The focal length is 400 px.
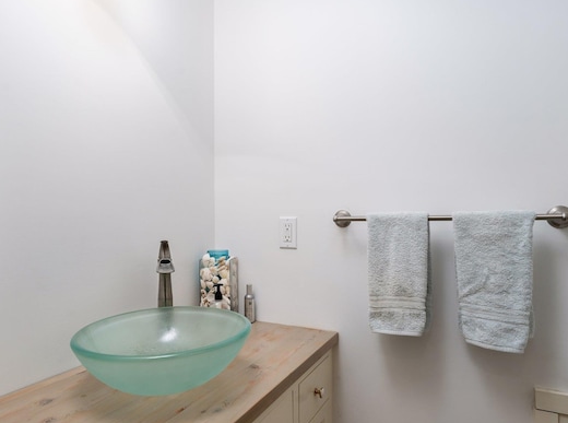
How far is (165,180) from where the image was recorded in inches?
51.9

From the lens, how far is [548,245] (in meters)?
1.15

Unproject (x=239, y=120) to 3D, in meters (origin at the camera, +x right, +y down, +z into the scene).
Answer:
(-0.18, -0.36, 1.55)

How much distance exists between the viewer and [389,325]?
121 centimetres

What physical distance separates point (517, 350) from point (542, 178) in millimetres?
478

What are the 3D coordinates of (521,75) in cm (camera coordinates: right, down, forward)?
(68, -39, 119)

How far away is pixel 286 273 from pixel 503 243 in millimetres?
701

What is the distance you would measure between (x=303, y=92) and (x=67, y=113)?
2.60 ft

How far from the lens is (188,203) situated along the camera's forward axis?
1.43 metres

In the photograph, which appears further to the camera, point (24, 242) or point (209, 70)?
point (209, 70)

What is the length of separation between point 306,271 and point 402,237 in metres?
0.39

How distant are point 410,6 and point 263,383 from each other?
4.01 ft

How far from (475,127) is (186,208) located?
98 cm

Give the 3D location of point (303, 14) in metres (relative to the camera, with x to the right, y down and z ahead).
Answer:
(0.07, -0.71, 1.45)

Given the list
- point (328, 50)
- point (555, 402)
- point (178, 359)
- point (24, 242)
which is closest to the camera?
point (178, 359)

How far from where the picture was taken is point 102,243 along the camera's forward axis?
1.08 metres

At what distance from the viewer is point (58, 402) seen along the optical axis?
0.84 metres

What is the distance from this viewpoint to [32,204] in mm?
901

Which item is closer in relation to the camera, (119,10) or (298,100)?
(119,10)

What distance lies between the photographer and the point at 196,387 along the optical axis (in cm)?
88

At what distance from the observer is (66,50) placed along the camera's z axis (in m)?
0.99

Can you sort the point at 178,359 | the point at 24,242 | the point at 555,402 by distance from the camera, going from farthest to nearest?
1. the point at 555,402
2. the point at 24,242
3. the point at 178,359

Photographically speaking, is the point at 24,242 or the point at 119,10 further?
the point at 119,10
